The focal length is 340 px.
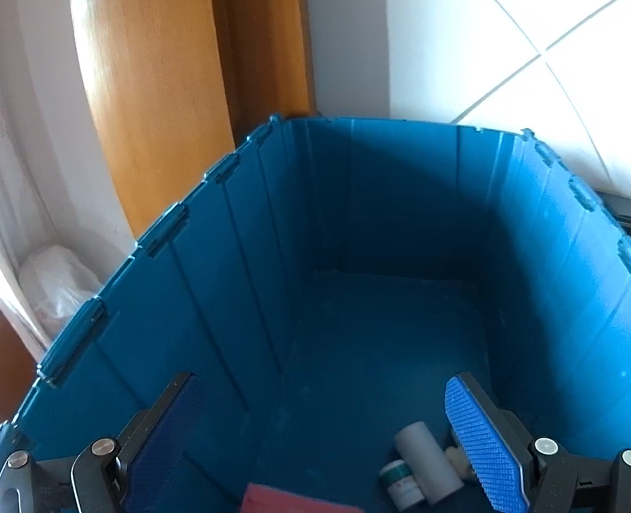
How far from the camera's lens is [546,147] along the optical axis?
359 mm

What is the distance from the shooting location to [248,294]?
0.38 m

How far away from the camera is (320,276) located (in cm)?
65.3

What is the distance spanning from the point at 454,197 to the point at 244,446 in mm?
483

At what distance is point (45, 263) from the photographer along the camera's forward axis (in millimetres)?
827

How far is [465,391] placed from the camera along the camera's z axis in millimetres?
94

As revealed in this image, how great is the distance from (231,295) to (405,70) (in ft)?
1.63

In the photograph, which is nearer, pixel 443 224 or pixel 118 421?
pixel 118 421

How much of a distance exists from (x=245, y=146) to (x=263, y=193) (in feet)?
0.22

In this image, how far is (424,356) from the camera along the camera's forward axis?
0.48 metres

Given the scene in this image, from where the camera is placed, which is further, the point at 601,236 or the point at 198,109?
the point at 198,109

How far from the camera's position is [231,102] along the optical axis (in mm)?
497

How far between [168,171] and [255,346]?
381mm

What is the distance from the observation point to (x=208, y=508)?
10.12 inches

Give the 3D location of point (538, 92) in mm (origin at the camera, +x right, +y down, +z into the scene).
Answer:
(420, -325, 489)

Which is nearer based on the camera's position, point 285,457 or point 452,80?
point 285,457

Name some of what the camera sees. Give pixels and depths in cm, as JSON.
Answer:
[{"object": "deep blue ribbed plastic crate", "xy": [233, 291], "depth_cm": 34.8}]

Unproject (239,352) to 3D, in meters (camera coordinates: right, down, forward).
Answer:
(-0.084, 0.104, 0.357)
